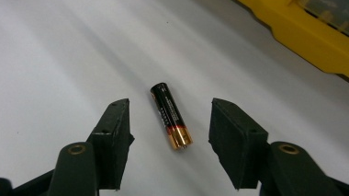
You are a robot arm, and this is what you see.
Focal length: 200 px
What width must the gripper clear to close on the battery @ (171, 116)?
I'd estimate 1.3 cm.
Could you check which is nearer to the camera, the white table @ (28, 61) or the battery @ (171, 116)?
The battery is in front.
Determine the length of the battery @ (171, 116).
It's 5.1 cm long.
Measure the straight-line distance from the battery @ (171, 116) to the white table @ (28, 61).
It comes to 13.7 cm.
